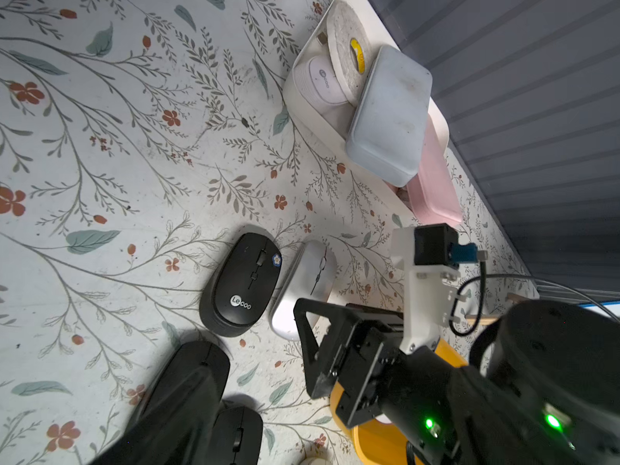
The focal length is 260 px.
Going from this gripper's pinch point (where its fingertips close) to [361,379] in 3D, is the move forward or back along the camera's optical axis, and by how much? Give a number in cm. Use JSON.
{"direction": "forward", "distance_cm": 7.6}

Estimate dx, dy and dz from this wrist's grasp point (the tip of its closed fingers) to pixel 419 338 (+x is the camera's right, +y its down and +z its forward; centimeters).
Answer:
(7.2, 2.1, 8.8)

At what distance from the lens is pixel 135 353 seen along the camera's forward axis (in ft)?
0.754

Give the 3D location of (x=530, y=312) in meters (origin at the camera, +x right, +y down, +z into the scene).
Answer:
(0.108, 0.037, 0.119)

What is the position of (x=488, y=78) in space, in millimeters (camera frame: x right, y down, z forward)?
(304, -246, 419)

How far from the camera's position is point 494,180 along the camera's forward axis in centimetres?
56.2

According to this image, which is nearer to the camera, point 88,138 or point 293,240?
point 88,138

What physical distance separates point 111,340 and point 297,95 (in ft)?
0.896

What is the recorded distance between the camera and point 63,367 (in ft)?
0.681

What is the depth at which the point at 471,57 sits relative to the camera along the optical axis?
41.0cm

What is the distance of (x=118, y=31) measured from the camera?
0.236m

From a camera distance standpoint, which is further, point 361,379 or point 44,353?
point 44,353

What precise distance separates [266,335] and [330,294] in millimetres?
93

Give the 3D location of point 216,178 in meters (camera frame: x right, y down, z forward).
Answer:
(-0.093, -0.051, 0.271)

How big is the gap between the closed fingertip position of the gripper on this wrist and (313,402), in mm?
262

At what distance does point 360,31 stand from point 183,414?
0.423 m

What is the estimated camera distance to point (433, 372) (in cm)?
16.6

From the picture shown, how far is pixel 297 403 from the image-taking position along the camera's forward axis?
30.5 cm

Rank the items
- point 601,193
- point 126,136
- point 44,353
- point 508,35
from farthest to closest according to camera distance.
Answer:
1. point 601,193
2. point 508,35
3. point 126,136
4. point 44,353

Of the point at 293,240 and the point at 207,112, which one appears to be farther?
the point at 293,240

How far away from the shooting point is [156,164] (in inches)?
9.67

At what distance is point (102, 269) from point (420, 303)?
0.250 m

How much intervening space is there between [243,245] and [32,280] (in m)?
0.148

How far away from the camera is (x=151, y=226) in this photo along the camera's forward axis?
0.241 m

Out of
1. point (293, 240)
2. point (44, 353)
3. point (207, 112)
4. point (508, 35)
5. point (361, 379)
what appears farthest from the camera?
point (508, 35)

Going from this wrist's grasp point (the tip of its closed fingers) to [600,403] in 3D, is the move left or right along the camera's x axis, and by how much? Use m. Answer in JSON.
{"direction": "right", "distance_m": 0.097}

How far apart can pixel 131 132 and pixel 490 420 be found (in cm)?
29.3
